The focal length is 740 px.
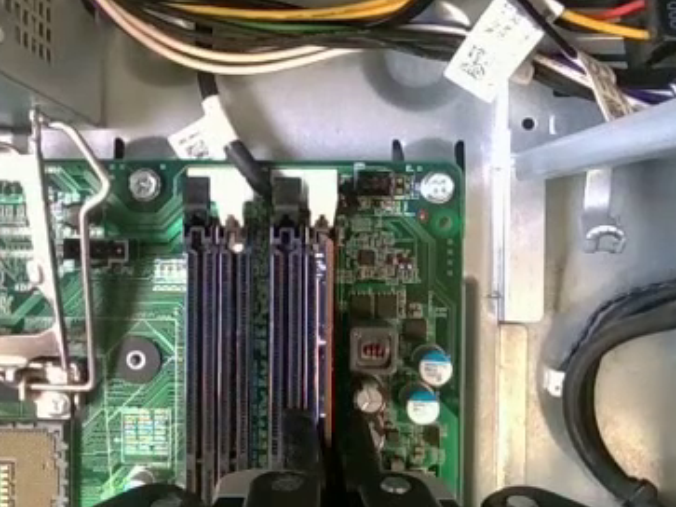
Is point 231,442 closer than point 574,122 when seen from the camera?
Yes

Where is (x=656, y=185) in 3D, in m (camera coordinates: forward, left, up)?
(0.200, -0.083, 0.018)

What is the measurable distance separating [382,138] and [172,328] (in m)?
0.072

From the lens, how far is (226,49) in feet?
0.582

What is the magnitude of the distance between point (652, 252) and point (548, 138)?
0.140 ft

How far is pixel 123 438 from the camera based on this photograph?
7.06 inches

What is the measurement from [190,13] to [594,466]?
15.1 cm

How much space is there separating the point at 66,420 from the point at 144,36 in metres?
0.095

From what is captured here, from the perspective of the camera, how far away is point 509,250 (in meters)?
0.189

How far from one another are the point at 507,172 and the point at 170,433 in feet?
0.348

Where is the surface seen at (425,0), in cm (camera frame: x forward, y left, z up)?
(17.7, -2.1, 6.0)

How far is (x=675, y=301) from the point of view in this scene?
192 millimetres

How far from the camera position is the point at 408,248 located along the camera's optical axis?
183mm

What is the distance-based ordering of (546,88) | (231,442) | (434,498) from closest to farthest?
(434,498) → (231,442) → (546,88)

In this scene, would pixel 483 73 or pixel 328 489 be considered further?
pixel 483 73

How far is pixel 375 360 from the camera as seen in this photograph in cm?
17.6

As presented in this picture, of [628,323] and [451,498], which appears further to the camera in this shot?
[628,323]

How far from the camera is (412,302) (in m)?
0.183

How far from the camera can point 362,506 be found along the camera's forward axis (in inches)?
4.61

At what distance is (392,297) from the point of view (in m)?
0.182

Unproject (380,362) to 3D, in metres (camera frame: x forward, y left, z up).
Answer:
(0.177, -0.010, -0.026)

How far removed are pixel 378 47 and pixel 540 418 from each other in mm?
105

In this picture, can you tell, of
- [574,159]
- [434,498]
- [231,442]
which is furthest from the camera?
[231,442]
